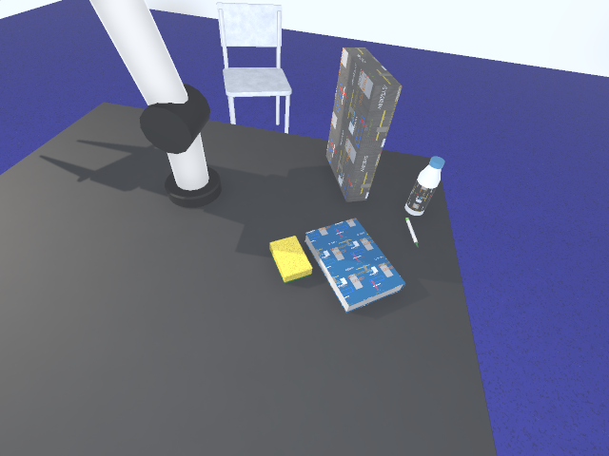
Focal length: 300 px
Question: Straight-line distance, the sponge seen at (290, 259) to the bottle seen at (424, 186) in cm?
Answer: About 36.1 cm.

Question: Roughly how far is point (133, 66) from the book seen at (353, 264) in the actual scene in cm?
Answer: About 53.8 cm.

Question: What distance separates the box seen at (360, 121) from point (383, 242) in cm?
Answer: About 27.7 cm.

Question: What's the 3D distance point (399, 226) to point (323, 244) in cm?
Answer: About 21.8 cm.

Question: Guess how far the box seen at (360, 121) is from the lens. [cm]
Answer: About 64.9 cm.

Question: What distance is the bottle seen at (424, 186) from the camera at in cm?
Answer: About 70.7 cm.

